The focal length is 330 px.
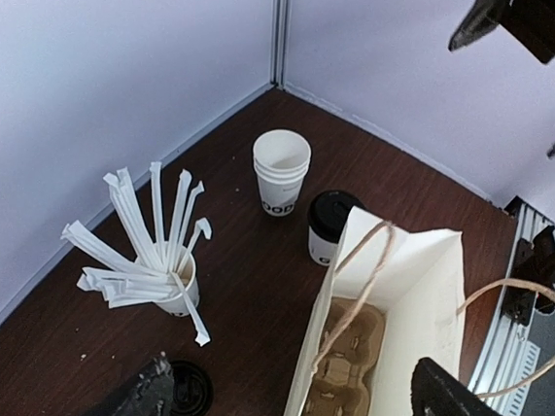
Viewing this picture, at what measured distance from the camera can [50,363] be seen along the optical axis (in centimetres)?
41.2

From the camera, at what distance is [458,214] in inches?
24.26

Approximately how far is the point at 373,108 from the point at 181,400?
0.736 meters

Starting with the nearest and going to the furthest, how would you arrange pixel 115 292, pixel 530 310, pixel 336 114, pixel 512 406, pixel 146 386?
1. pixel 146 386
2. pixel 115 292
3. pixel 512 406
4. pixel 530 310
5. pixel 336 114

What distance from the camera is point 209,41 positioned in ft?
2.000

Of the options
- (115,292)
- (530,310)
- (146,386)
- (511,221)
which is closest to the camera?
(146,386)

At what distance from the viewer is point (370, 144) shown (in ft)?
2.370

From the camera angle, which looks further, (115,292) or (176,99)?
(176,99)

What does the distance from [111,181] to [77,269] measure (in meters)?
0.270

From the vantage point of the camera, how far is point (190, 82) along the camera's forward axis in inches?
24.97

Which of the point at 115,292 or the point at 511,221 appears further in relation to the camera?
the point at 511,221

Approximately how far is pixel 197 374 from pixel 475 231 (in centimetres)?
58.2

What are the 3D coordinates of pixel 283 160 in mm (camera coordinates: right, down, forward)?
(9, -75, 519)

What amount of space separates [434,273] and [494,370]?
1.093 ft

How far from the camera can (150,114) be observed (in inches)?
23.27

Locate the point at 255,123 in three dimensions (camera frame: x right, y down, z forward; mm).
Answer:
(-53, -195, 745)

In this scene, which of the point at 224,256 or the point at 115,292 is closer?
the point at 115,292

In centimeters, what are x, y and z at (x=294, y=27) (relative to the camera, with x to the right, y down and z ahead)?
(3.8, -44.9, 73.3)

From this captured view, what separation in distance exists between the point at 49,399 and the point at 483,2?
699 mm

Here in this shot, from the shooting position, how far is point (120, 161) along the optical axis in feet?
1.925

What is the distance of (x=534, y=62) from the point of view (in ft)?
1.448

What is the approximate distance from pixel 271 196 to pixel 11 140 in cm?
43.1

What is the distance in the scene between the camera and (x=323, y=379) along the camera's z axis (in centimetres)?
39.8
